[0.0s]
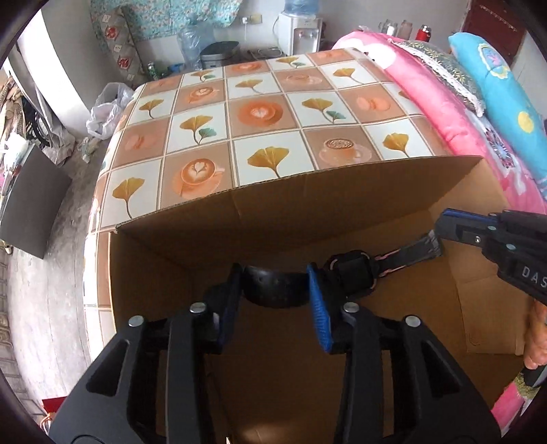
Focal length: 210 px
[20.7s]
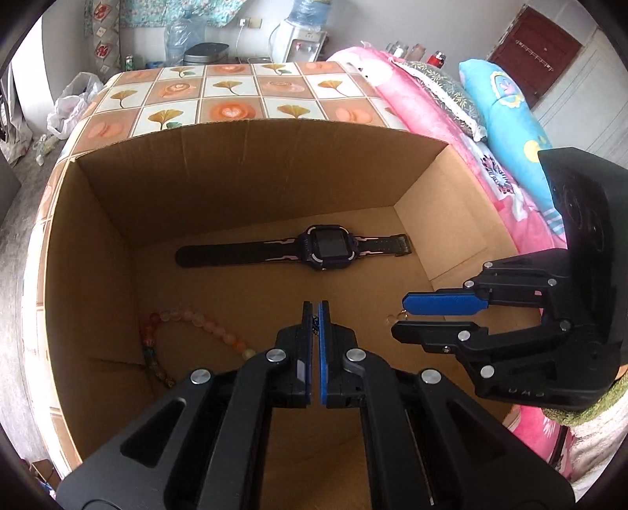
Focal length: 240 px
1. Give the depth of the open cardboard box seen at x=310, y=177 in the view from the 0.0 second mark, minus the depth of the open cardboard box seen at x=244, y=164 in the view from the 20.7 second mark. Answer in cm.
-3.6
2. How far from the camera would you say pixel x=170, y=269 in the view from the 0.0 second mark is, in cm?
15.1
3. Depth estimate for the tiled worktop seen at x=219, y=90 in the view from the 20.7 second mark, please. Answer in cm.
31.0
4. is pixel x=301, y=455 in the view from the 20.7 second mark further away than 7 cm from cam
yes
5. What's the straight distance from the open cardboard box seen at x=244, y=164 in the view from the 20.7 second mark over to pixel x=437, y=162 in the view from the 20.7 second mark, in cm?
18.3
